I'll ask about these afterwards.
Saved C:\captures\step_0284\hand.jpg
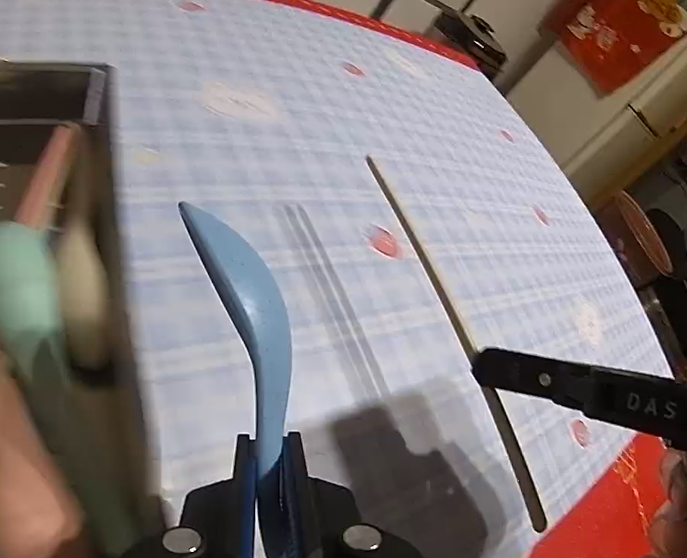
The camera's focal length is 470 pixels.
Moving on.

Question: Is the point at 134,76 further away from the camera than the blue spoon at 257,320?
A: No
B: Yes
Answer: B: Yes

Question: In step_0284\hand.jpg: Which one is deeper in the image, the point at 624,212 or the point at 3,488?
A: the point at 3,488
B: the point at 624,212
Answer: B: the point at 624,212

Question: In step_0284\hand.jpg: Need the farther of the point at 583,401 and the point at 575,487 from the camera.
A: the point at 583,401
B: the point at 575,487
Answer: B: the point at 575,487

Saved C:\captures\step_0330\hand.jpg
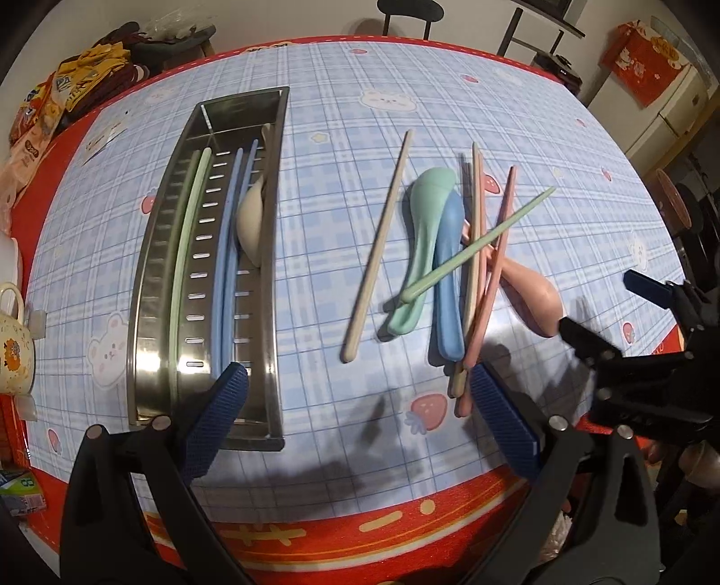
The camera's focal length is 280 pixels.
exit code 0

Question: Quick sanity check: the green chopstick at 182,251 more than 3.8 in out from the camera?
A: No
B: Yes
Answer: B: Yes

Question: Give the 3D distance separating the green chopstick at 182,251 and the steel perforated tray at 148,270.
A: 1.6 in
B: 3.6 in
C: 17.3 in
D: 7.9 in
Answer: A: 1.6 in

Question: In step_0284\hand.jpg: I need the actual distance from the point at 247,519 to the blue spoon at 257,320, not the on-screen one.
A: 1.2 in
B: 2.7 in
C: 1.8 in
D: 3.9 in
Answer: C: 1.8 in

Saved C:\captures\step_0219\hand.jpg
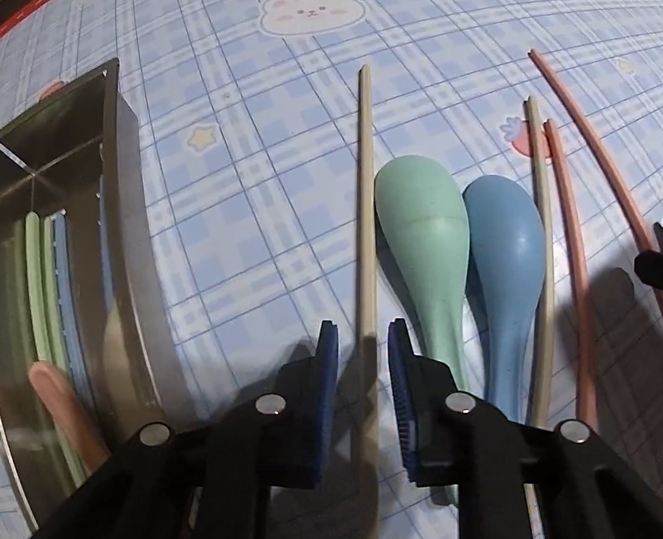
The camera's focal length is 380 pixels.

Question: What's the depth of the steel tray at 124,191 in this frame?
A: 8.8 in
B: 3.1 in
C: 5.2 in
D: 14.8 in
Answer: C: 5.2 in

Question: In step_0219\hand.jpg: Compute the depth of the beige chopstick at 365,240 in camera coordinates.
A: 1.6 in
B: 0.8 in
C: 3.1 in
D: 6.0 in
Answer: D: 6.0 in

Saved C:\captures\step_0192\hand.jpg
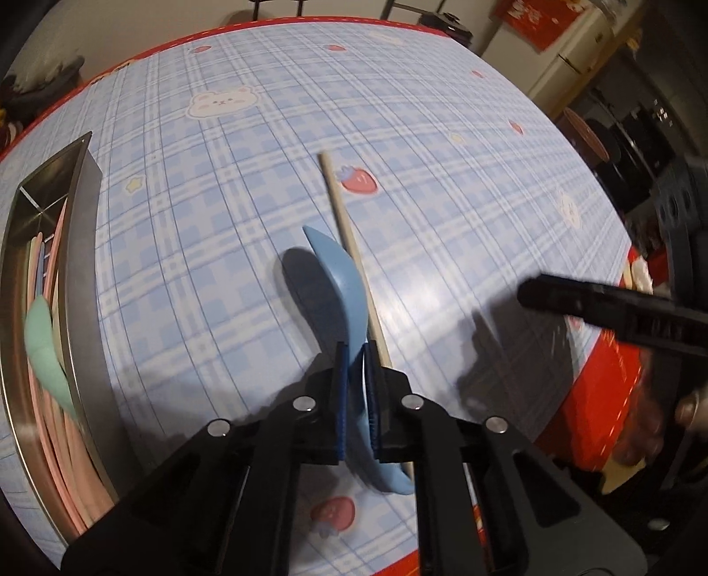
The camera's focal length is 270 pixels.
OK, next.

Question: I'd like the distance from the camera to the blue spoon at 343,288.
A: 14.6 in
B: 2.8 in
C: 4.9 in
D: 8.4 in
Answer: C: 4.9 in

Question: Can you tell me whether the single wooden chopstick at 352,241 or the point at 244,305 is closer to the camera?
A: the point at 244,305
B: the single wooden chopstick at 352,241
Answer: A: the point at 244,305

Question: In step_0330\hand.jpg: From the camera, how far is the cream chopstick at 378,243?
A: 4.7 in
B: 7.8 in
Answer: B: 7.8 in

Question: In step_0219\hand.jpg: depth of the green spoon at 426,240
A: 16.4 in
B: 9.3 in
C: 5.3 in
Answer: C: 5.3 in

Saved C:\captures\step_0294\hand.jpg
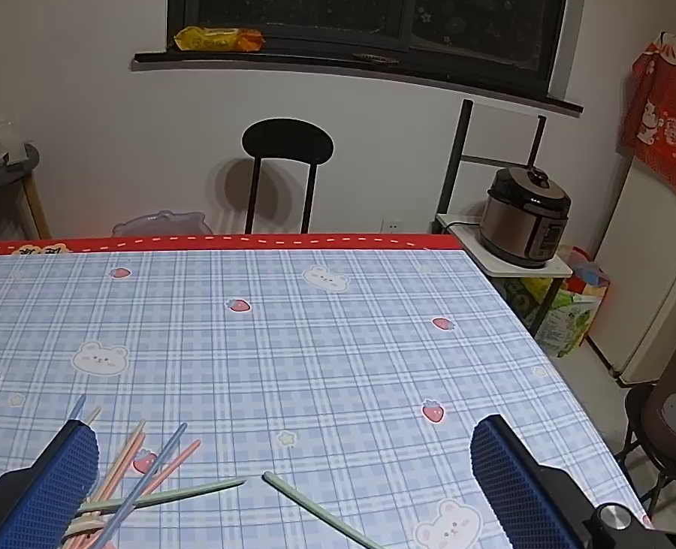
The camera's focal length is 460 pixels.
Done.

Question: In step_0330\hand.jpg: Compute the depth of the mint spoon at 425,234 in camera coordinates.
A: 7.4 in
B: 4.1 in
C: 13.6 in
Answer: A: 7.4 in

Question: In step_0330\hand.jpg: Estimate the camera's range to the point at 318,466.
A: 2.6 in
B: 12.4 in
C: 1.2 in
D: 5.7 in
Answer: D: 5.7 in

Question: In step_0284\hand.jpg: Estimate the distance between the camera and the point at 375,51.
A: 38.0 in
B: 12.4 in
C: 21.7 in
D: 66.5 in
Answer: C: 21.7 in

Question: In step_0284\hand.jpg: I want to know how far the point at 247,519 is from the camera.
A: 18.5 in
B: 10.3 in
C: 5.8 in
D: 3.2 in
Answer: D: 3.2 in

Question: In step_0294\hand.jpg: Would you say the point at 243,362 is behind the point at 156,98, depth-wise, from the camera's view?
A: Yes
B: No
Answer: B: No

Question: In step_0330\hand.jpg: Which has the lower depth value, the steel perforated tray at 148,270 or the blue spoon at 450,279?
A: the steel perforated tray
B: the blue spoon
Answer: A: the steel perforated tray

